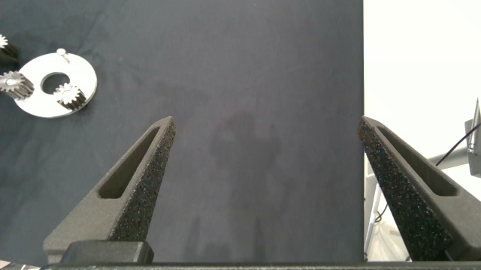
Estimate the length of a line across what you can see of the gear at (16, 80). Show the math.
Actual size: about 4.7 cm
Endpoints: (16, 71), (16, 98)
Size in pixels = 98 - 71 = 27 px
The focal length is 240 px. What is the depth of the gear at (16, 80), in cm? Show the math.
Depth = focal length * actual size / size in pixels = 240 * 4.7 / 27 = 41.8 cm
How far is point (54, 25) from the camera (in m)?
0.512
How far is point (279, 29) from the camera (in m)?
0.587
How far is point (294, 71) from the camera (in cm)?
54.9
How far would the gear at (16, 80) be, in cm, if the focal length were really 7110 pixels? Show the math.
Depth = focal length * actual size / size in pixels = 7110 * 4.7 / 27 = 1237.7 cm
